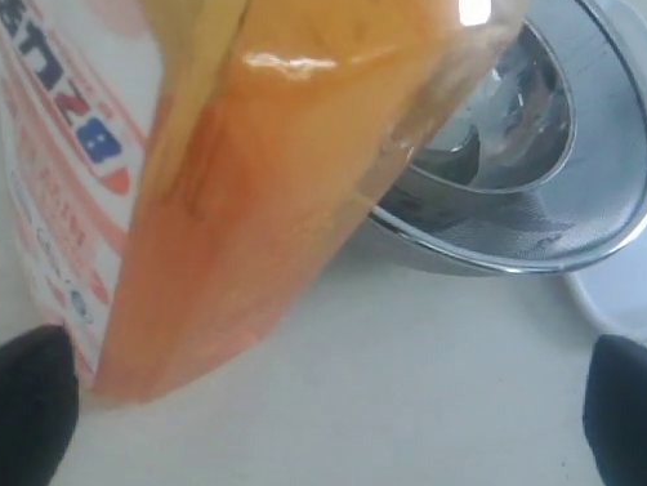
Operator: From where this photo was taken, how far away is point x=420, y=161? Report lengths in cm.
Robot: 30.3
Operator: Distance of point x=128, y=348 from the lens? Report lengths in cm.
Robot: 18.5
Operator: How far is point x=128, y=348 located from point x=330, y=329? Report lengths in cm.
Robot: 12.0
Operator: camera to point x=400, y=235 distance pls
Report lengths in cm.
Robot: 23.4
Operator: Guess how far point x=437, y=395 is from the lens. Report lengths in cm.
Robot: 29.1
Operator: Less than 10 cm between the lens and point x=572, y=413?
Robot: no
Operator: Please tell me the depth of point x=458, y=467 as seen from the camera. Report lengths in cm.
Robot: 27.8
